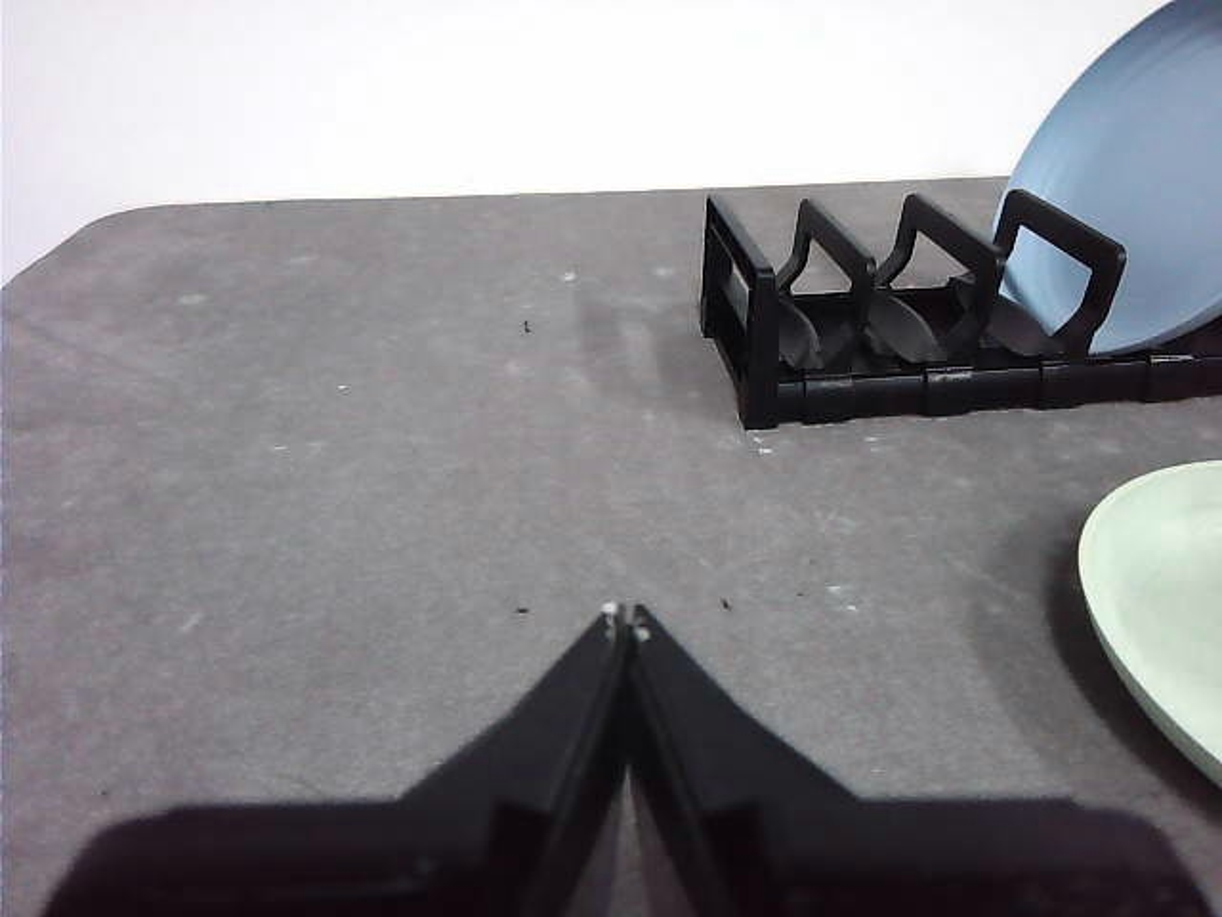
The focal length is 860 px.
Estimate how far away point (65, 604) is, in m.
0.314
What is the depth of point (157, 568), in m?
0.330
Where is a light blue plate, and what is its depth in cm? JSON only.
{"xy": [1127, 153], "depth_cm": 47.1}
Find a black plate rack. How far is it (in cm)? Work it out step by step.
Location: (871, 348)
Edge pixels: (958, 224), (963, 411)
Span in pixels = √((963 - 958)² + (411 - 224)²) = 187 px
Real span ≈ 9.2 cm
Depth = focal length · real span / span in pixels = 860 · 9.2 / 187 = 42.3 cm
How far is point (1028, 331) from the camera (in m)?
0.449
